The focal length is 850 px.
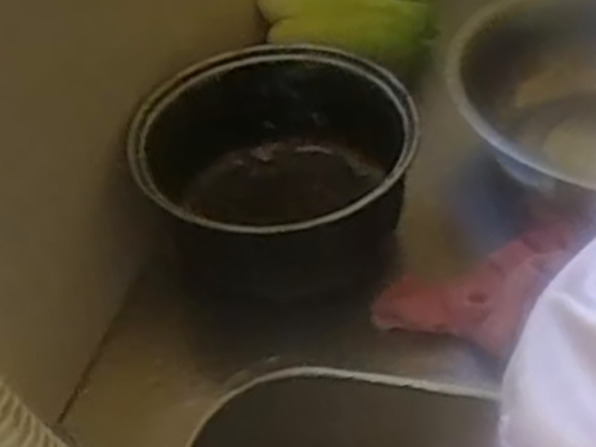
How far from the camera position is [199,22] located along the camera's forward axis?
3.468 ft

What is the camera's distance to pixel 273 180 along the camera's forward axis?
2.479 ft

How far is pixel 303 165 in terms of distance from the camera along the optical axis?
2.477 ft

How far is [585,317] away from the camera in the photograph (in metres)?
0.30

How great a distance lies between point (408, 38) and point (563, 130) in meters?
0.17

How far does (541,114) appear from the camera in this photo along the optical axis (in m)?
0.76

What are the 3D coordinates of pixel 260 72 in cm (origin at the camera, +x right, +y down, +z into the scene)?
(-3.0, -12.2, 69.5)

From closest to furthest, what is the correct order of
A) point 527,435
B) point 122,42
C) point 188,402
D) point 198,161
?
point 527,435, point 188,402, point 198,161, point 122,42

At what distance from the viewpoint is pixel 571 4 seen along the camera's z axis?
30.01 inches

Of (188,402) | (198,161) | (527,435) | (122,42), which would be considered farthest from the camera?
(122,42)

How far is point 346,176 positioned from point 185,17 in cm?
37.5

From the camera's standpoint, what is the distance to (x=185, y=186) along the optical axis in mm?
739

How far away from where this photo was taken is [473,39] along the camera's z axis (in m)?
0.72

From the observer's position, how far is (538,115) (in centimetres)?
75.8

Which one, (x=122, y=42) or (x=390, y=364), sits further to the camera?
(x=122, y=42)

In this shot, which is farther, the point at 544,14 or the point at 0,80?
the point at 0,80

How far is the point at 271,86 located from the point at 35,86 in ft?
1.63

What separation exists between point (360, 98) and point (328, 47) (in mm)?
56

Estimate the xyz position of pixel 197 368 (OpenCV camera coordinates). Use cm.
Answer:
(-7.4, 10.6, 61.8)

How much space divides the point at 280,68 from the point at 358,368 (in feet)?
0.85

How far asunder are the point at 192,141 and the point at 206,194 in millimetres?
54

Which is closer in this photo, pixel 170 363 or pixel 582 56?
pixel 170 363

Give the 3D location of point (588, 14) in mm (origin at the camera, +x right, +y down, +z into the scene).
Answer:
(264, -189, 769)
